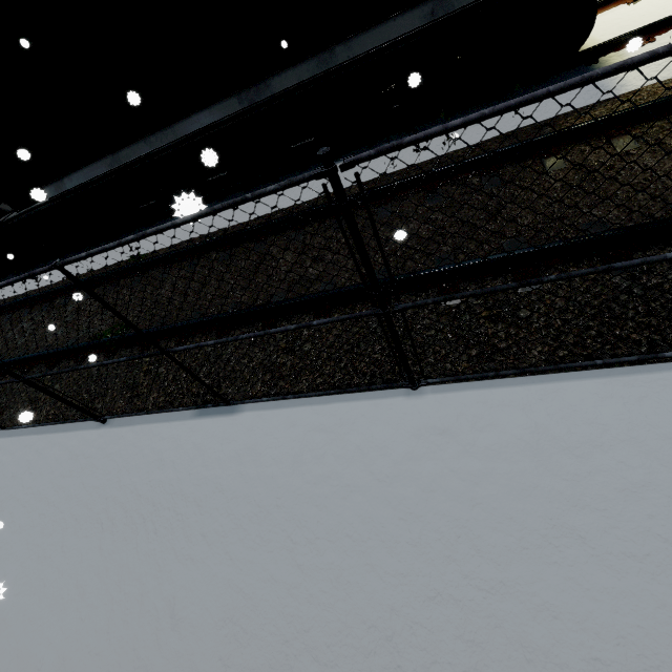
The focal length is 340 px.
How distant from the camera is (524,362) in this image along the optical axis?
8.92 ft

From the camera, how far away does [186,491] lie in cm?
337

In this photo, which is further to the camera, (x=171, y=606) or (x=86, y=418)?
(x=86, y=418)

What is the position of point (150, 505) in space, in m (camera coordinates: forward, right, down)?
(3.53, -1.95, 1.78)

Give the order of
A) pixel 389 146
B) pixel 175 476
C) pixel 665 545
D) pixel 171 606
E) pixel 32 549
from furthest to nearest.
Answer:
pixel 32 549 > pixel 175 476 > pixel 171 606 > pixel 665 545 > pixel 389 146

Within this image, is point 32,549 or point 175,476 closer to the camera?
point 175,476

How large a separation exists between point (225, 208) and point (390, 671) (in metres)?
3.09

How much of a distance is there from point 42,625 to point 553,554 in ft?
15.6

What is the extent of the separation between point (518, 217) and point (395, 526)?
11.4ft

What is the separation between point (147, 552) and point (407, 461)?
2.76 meters

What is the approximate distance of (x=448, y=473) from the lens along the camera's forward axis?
2545mm

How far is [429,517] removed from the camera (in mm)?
2434

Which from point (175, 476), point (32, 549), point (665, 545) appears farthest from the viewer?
point (32, 549)

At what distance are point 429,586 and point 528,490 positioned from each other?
936 mm

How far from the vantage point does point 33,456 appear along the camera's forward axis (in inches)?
189

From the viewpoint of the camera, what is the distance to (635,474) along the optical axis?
214 centimetres

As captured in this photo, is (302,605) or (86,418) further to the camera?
(86,418)

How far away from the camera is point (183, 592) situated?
2.97 meters

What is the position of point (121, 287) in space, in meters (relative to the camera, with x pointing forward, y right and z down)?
(6.82, -4.36, -0.99)

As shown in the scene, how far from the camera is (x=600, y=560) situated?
2.01 m

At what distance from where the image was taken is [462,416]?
2.79 m

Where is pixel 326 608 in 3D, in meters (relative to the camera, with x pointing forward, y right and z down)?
(2.49, -0.07, 2.02)

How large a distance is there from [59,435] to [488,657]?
220 inches
